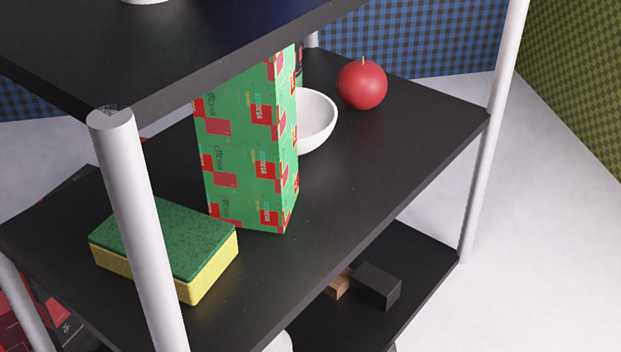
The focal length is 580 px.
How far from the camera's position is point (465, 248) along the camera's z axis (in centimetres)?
87.9

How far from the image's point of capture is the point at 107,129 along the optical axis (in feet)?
0.851

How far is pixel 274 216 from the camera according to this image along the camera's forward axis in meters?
0.558

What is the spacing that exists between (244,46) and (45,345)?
0.530 m

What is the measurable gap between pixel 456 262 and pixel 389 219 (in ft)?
1.106

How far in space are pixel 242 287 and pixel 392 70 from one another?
89.4cm

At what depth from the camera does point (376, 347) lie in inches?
30.29

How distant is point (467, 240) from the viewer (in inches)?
34.16

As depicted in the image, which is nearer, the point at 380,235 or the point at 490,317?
the point at 490,317

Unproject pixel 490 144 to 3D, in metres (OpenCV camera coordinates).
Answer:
(0.232, -0.040, 0.756)

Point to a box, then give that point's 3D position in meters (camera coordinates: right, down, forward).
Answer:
(375, 286), at (0.089, 0.152, 0.805)

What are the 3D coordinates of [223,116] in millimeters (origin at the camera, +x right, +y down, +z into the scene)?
(-74, -50, 496)

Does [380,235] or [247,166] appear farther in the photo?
[380,235]

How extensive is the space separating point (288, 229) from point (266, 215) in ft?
0.099

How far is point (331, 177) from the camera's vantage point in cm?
63.8

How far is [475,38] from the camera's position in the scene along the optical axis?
130.1cm

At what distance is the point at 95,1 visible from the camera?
369 millimetres

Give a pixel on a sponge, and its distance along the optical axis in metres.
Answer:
(185, 244), 0.512 metres

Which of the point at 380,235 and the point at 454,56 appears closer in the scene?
the point at 380,235
